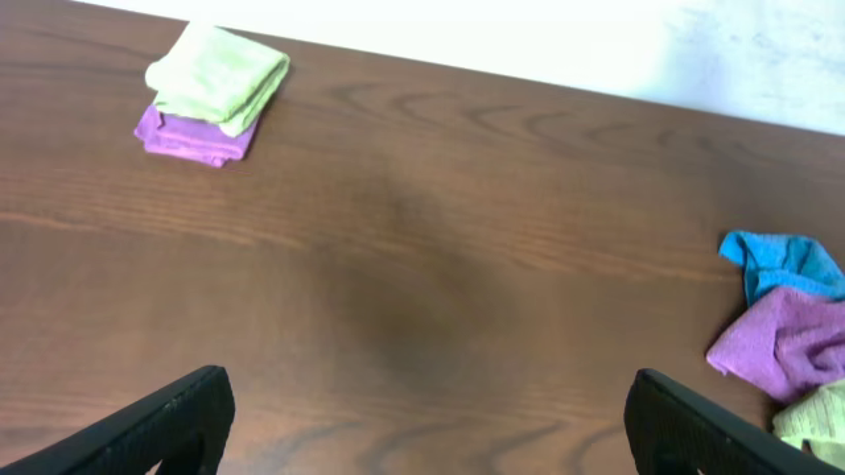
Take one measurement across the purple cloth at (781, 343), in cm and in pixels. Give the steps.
True size ~ 13.6 cm
Opposite edges: (768, 392), (796, 290)
Size in the image = sqrt((796 - 768)**2 + (392 - 290)**2) = 106 px
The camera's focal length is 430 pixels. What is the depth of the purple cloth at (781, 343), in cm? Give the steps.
Depth = focal length * true size / size in the image = 430 * 13.6 / 106 = 55.2 cm
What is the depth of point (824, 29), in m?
0.667
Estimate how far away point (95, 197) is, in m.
0.472
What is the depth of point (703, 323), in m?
0.554
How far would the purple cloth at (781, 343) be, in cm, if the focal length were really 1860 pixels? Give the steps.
Depth = focal length * true size / size in the image = 1860 * 13.6 / 106 = 238.6 cm
